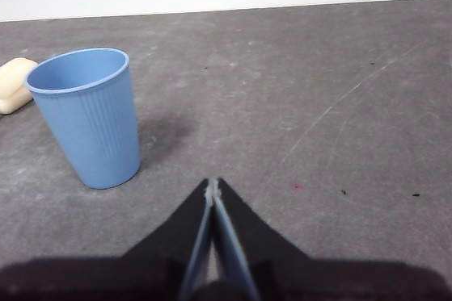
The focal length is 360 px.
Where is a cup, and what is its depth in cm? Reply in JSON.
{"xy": [90, 119], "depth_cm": 26.6}
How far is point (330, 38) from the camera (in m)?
0.560
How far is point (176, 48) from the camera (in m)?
0.603
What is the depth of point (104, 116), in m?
0.271
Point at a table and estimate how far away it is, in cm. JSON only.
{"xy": [337, 127], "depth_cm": 36.3}
